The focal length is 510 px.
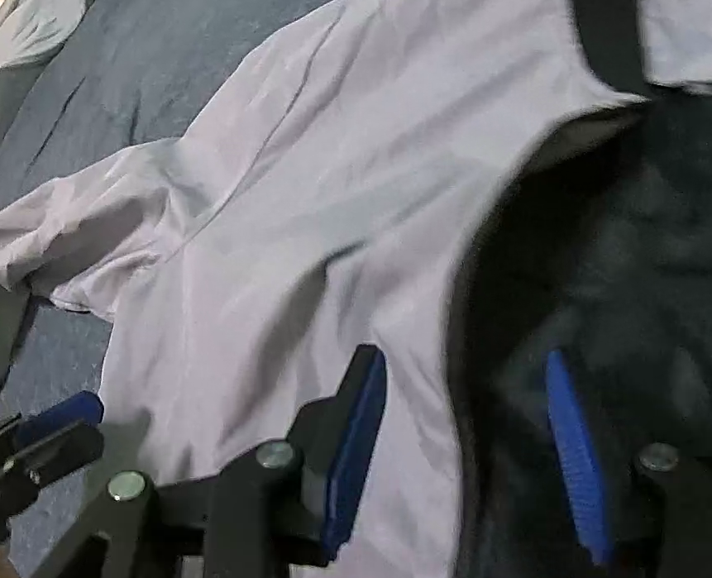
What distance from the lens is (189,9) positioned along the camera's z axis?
0.51 m

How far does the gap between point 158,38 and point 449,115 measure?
0.47 m

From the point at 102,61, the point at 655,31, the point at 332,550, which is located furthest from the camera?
the point at 102,61

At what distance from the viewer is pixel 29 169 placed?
2.100 feet

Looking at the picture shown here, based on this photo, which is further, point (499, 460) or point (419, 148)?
point (419, 148)

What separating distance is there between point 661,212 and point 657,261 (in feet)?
0.06

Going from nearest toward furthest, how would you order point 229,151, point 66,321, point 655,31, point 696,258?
point 696,258 < point 655,31 < point 229,151 < point 66,321

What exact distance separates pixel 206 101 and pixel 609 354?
1.167 ft

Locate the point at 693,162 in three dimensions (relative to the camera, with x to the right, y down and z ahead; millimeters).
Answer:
(123, -45, 153)

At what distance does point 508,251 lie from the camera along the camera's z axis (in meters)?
0.18

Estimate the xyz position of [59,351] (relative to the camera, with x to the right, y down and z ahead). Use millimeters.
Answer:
(-268, 61, 398)

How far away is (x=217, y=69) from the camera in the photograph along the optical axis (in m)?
0.39

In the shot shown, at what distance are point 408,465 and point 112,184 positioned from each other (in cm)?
27.2

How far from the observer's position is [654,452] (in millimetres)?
75

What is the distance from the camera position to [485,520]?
0.506ft

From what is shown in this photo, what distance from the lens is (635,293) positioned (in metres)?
0.15

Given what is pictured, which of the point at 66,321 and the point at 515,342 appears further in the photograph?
the point at 66,321

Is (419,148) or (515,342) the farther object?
(419,148)

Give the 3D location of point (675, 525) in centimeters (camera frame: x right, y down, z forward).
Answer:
(4.5, 3.8, 5.9)

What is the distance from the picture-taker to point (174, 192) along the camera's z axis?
301 mm

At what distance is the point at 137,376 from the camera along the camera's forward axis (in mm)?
250

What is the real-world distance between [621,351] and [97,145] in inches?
21.35

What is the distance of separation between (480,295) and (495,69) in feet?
0.36
